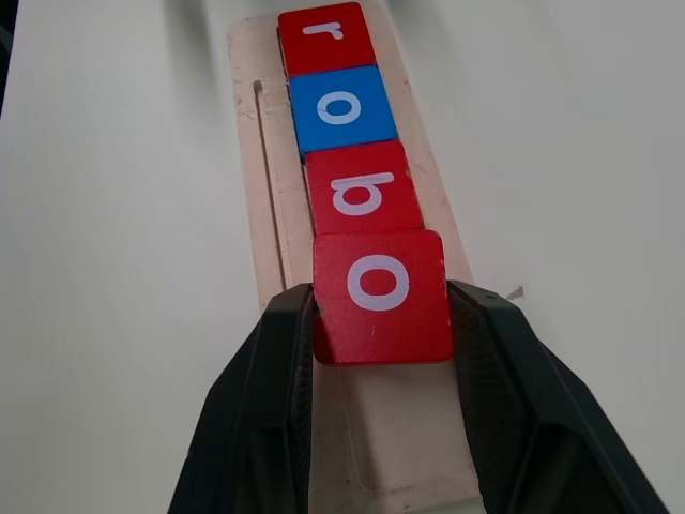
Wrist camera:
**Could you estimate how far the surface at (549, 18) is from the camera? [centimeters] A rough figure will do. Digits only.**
18

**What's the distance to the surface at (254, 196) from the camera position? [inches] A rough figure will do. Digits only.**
5

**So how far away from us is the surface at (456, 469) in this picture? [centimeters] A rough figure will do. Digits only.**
9

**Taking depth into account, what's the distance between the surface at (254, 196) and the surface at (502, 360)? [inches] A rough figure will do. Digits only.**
3

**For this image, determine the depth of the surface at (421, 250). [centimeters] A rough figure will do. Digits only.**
10

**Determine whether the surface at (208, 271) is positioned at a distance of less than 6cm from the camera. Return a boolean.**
False

